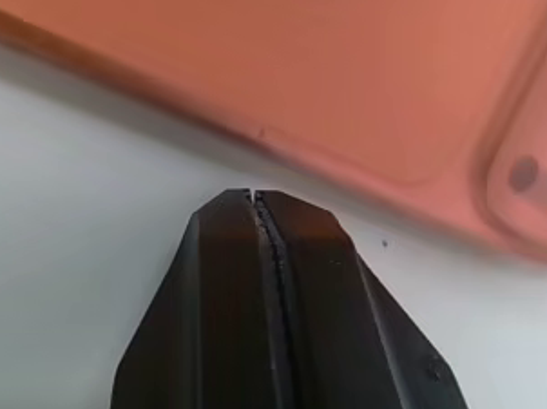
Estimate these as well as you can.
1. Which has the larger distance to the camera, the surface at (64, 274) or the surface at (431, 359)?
Comparing the surface at (431, 359) and the surface at (64, 274), the more distant object is the surface at (64, 274).
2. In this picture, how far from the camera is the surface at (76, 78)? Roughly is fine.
The camera is separated from the surface at (76, 78) by 88 millimeters.
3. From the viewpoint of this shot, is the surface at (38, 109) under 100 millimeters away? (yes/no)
Yes
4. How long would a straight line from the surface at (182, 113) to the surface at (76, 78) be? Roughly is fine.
From the surface at (182, 113) to the surface at (76, 78) it is 14 millimeters.
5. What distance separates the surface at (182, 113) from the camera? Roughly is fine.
The distance between the lens and the surface at (182, 113) is 92 millimeters.
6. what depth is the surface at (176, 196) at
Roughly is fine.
The surface at (176, 196) has a depth from the camera of 95 millimeters.
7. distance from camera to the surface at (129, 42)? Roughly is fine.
The surface at (129, 42) appears at a camera distance of 85 millimeters.
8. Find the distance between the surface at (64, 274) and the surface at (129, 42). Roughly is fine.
The distance separating the surface at (64, 274) and the surface at (129, 42) is roughly 31 millimeters.
